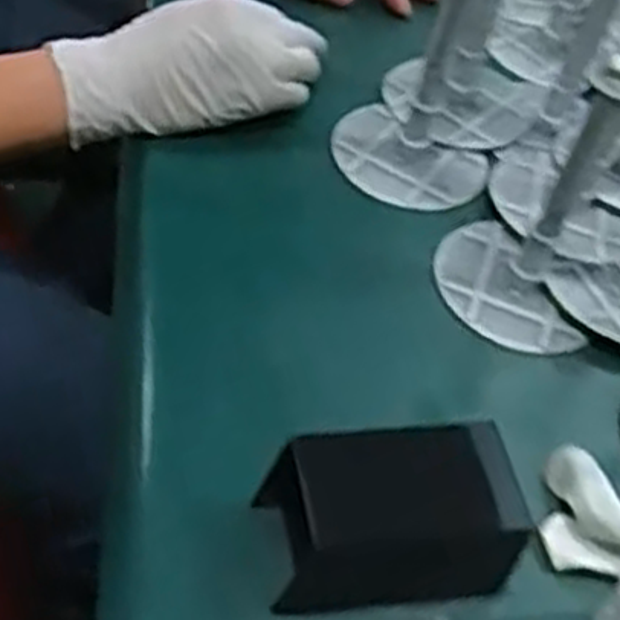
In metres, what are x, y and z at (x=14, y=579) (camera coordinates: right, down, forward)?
(-0.281, 0.256, 1.085)

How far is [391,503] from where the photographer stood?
0.491m

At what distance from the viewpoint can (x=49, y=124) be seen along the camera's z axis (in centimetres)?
64.7

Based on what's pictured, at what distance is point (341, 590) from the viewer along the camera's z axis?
0.507 metres

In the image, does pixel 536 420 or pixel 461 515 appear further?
pixel 536 420

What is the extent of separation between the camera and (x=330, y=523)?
484 mm

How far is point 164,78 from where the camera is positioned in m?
0.669

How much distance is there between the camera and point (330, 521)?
485mm

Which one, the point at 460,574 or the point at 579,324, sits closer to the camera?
the point at 460,574

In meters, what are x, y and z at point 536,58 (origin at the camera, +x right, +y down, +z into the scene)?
(0.161, -0.180, 0.824)

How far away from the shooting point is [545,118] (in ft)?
2.424

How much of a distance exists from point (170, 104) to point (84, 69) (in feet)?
0.184

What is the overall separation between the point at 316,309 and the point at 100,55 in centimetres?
21.0

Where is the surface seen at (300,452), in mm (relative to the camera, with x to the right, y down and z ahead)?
(-5, 61, 499)

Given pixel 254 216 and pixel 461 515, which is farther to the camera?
pixel 254 216

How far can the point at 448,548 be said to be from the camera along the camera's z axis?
1.631 ft

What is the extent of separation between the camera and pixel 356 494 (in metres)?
0.492

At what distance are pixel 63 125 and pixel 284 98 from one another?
14.2 cm

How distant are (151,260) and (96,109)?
4.23 inches

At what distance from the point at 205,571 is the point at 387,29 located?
0.437 metres

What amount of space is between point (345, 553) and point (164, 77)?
0.318 meters
